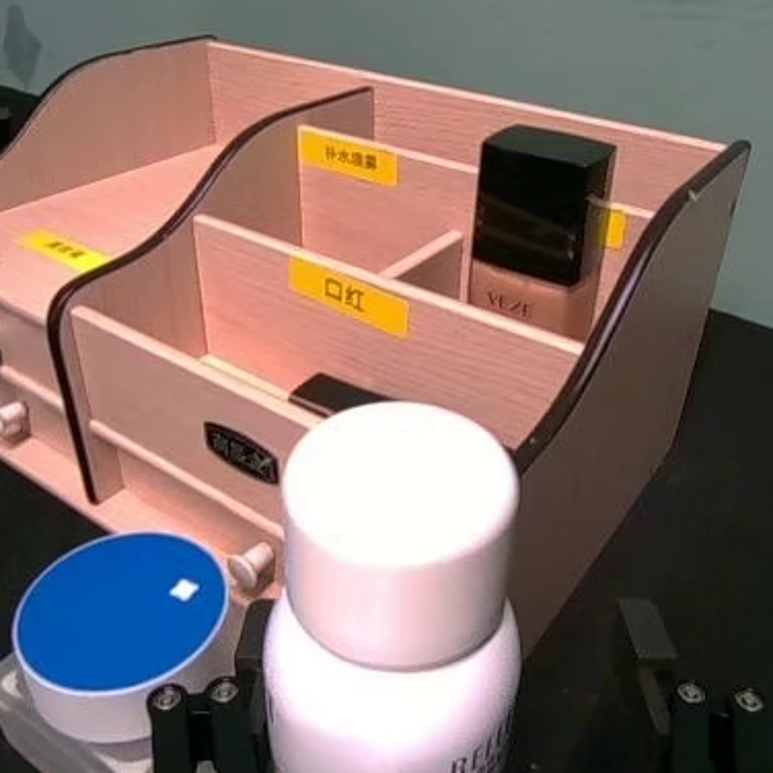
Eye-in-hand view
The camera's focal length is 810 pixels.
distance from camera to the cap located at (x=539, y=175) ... 9.6in.
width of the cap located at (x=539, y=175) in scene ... 1.4in.
